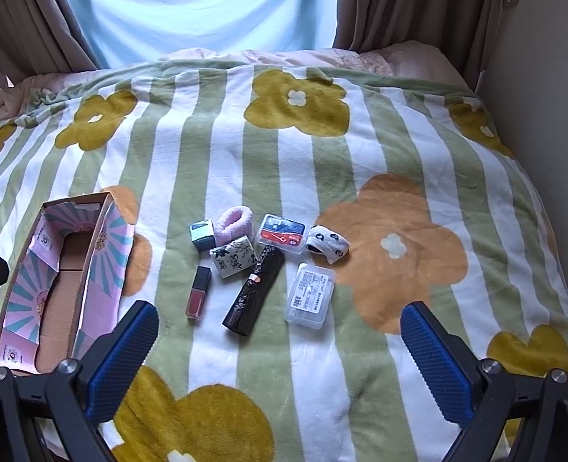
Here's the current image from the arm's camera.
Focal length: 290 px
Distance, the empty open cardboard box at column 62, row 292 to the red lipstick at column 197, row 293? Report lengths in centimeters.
Looks like 27.1cm.
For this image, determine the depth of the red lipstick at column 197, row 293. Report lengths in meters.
The depth is 0.410m.
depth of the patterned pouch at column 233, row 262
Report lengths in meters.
Maybe 0.432m.
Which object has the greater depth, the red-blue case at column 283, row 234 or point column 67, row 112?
Point column 67, row 112 is further away.
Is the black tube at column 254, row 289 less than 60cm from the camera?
yes
